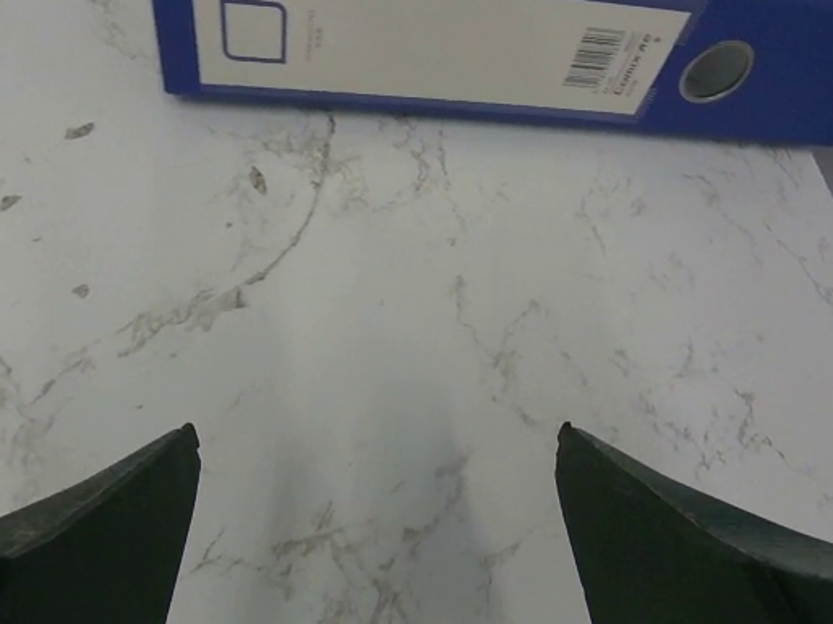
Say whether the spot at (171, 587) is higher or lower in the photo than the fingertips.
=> The spot at (171, 587) is lower in the photo.
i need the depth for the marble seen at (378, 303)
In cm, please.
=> The marble seen at (378, 303) sits 24.3 cm from the camera.
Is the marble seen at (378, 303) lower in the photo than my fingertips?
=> No.
